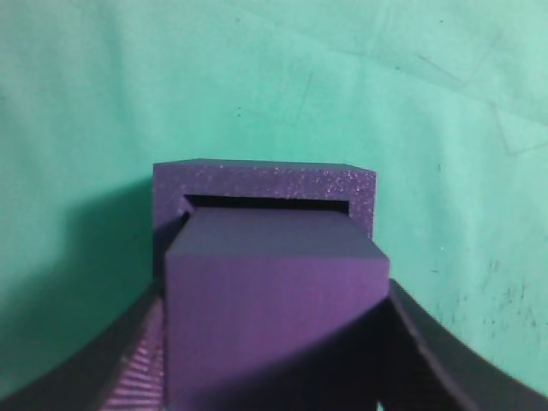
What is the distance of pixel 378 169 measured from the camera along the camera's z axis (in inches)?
8.84

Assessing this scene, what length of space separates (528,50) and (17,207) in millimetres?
286

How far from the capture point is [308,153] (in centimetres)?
22.5

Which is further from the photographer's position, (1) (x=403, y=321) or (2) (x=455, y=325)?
(2) (x=455, y=325)

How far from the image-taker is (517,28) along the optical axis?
8.55 inches

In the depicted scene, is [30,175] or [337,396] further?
[30,175]

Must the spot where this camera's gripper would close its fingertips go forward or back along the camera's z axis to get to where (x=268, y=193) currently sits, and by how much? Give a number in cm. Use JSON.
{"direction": "forward", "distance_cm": 3.3}

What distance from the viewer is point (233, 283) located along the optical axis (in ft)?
0.334

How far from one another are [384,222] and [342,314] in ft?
0.428

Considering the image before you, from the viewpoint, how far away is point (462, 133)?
22.1cm

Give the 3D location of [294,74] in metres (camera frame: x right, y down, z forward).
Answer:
(0.010, -0.061, 0.223)

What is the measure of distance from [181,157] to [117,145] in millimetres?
36

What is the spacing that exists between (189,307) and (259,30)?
0.166 m

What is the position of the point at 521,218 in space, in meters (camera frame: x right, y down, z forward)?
(0.130, 0.015, 0.224)

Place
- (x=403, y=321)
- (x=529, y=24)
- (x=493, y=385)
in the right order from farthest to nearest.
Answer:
(x=529, y=24) > (x=403, y=321) > (x=493, y=385)

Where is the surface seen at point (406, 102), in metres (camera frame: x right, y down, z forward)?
(0.068, -0.046, 0.222)

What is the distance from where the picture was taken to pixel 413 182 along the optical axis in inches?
8.84

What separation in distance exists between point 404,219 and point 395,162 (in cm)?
3.1

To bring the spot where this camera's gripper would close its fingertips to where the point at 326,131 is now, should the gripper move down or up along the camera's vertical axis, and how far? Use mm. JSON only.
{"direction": "up", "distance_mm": 57}

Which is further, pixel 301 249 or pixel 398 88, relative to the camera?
pixel 398 88

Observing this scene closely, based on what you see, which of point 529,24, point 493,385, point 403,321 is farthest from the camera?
point 529,24

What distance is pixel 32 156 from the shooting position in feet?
0.767

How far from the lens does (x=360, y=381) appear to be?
4.21 inches

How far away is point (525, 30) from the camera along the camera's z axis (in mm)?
217

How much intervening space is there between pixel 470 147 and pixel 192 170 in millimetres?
151

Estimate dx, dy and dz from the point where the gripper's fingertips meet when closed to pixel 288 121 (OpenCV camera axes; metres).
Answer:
(0.008, -0.062, 0.103)

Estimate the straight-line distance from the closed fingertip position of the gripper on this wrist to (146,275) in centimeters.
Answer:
13.7
